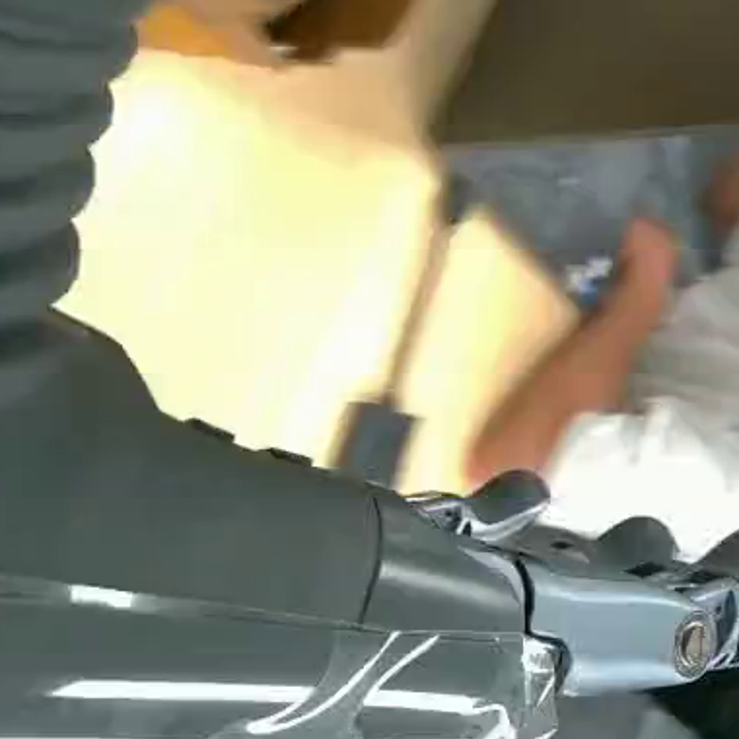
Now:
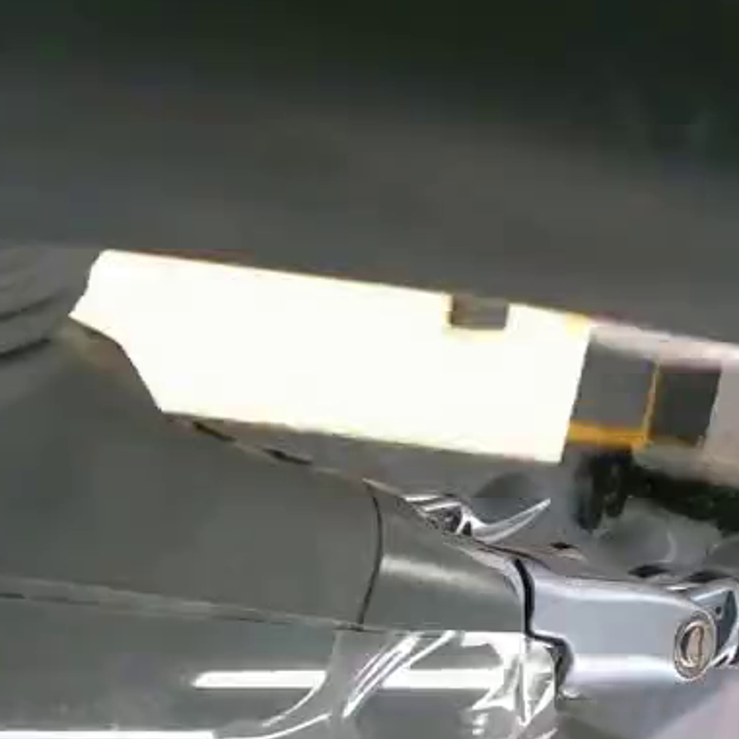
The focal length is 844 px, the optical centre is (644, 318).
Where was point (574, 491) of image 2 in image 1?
hidden
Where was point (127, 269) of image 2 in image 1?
out of view
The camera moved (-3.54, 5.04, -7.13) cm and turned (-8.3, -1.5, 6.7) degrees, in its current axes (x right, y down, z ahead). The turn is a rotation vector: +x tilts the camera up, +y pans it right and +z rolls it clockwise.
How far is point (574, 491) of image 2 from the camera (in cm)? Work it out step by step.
Match in image 1: hidden, so can't triangulate
Depth by eye ≈ 261.5 cm
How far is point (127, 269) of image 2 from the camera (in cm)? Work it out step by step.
Match in image 1: out of view, so can't triangulate
Depth by eye ≈ 35.7 cm
